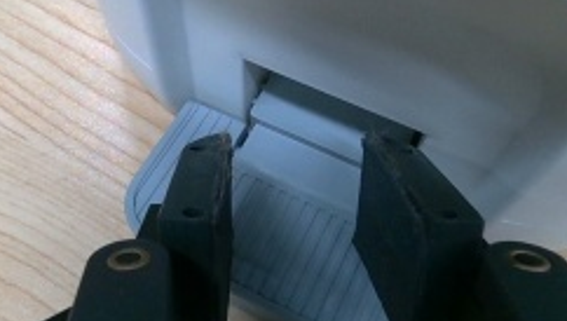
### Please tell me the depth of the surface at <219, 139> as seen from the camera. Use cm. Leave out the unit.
9.5

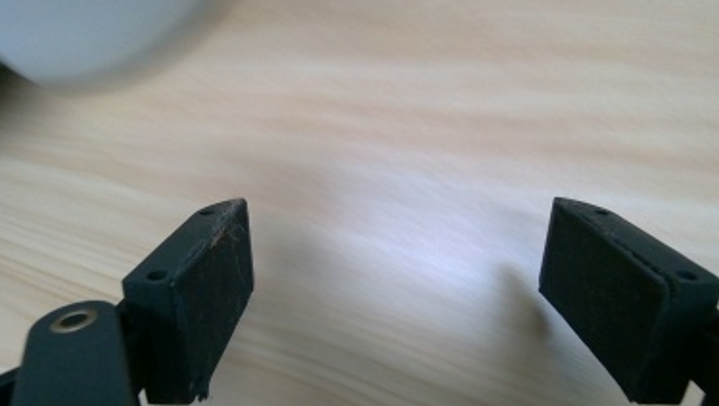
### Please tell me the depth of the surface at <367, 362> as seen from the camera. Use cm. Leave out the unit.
13.8

